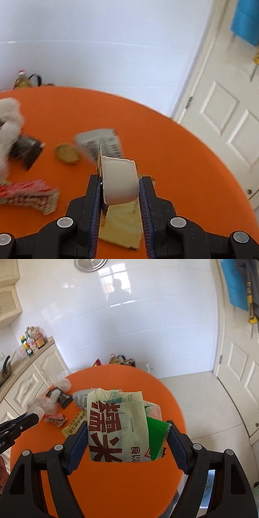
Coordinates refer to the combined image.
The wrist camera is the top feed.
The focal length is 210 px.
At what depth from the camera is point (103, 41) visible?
1091 mm

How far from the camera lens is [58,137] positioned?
353 mm

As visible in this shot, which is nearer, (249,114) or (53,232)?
(53,232)

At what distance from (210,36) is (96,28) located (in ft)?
2.508

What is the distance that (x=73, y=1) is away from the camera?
867mm

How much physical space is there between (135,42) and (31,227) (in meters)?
1.144

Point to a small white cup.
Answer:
[119, 179]

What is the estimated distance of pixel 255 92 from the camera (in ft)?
3.377

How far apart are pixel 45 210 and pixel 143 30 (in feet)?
3.685

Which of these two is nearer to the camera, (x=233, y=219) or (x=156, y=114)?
(x=233, y=219)

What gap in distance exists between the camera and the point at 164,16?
110.2cm

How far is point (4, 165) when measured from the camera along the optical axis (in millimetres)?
239

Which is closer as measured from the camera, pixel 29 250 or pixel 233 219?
pixel 29 250

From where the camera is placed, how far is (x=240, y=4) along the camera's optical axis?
92.7 cm

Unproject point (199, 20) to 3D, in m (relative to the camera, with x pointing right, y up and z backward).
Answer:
(0.458, 0.698, -1.200)

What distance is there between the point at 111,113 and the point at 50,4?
75.5 cm

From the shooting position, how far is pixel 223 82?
1235 millimetres

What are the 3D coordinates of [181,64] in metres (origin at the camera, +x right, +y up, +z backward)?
(0.366, 0.452, -1.415)
